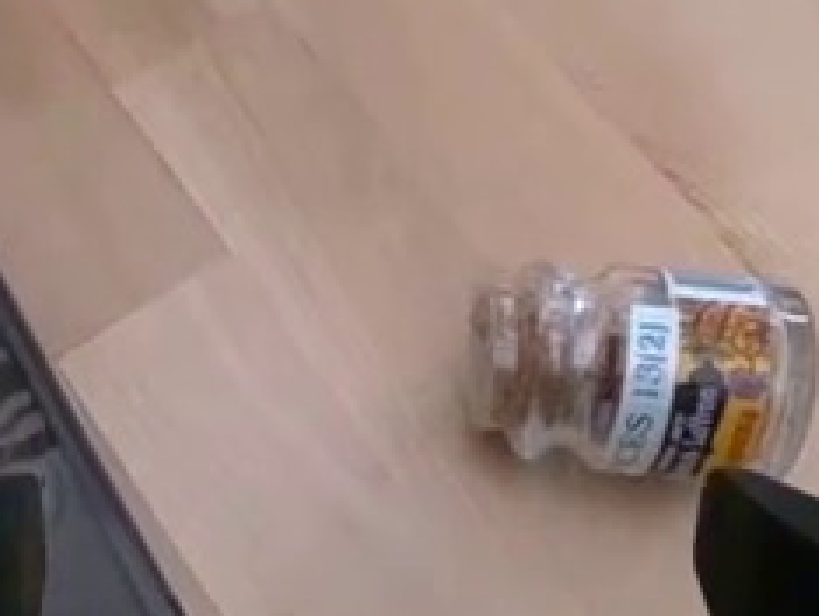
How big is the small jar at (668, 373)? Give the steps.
Physical size: about 6.3 cm
Endpoints: (470, 360), (812, 383)
Size in pixels = sqrt((812 - 470)^2 + (383 - 360)^2) = 343 px
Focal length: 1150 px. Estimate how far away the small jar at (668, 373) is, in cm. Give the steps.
Distance from the camera = focal length * physical size / size in pixels = 1150 * 6.3 / 343 = 21.1 cm
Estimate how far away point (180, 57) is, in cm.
28.6
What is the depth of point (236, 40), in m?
0.287
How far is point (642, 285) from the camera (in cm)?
21.9
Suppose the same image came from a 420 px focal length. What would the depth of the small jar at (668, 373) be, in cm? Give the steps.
Distance from the camera = focal length * physical size / size in pixels = 420 * 6.3 / 343 = 7.7 cm
